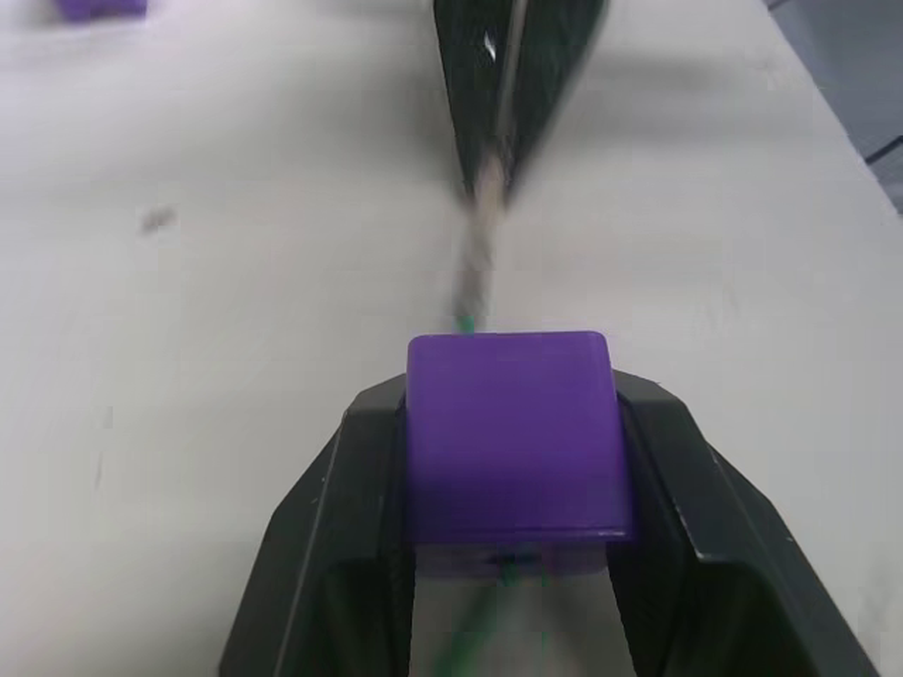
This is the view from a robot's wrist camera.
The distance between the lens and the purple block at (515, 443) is 3 inches.
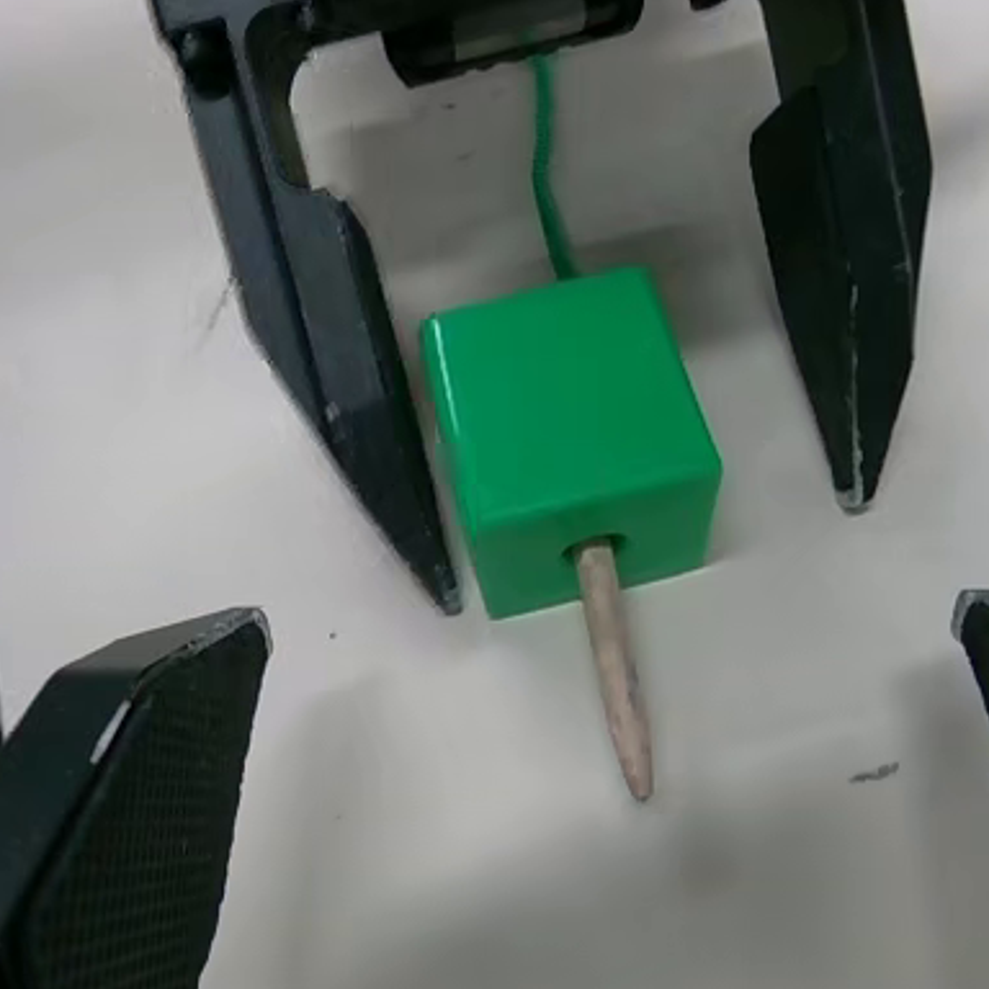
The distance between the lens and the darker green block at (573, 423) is 4 inches.
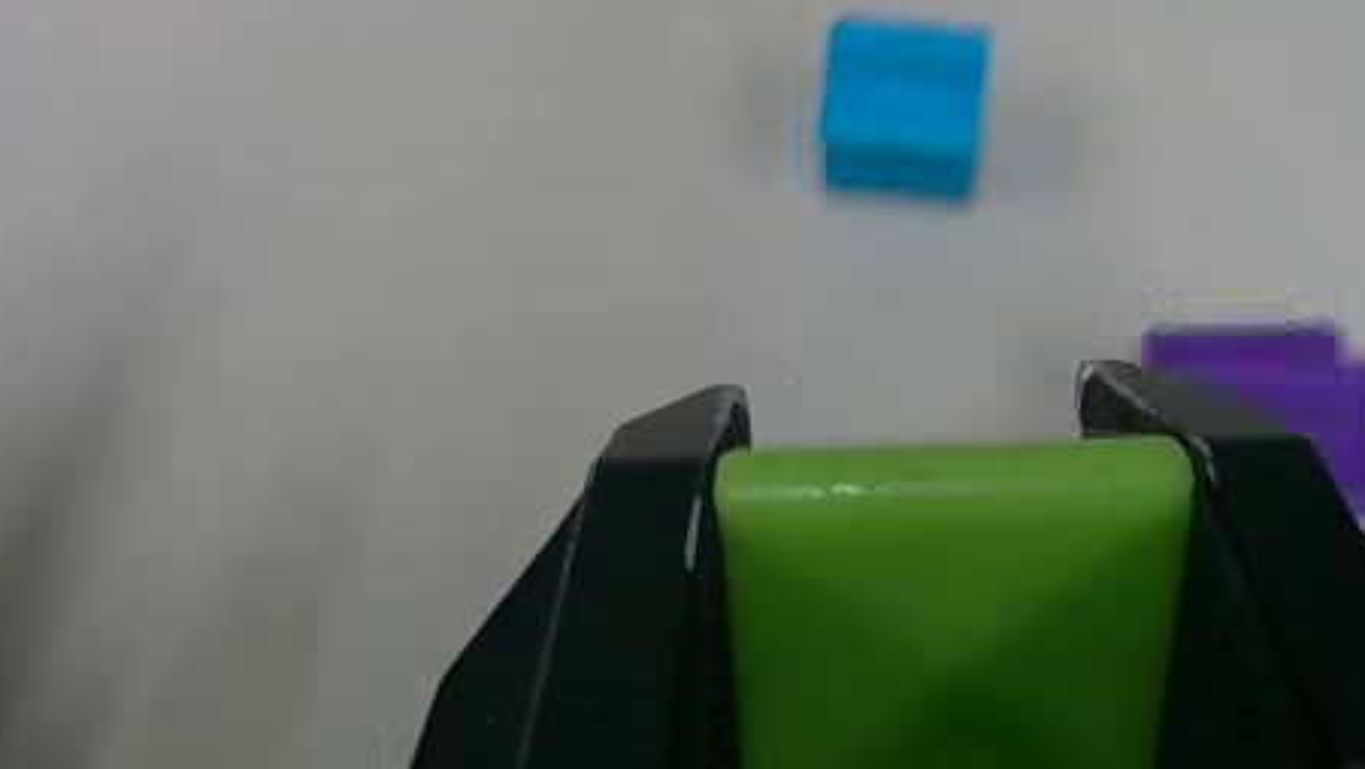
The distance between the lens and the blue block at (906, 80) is 9 inches.
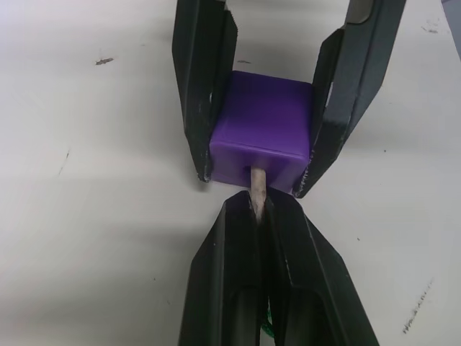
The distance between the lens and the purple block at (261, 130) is 3 inches.
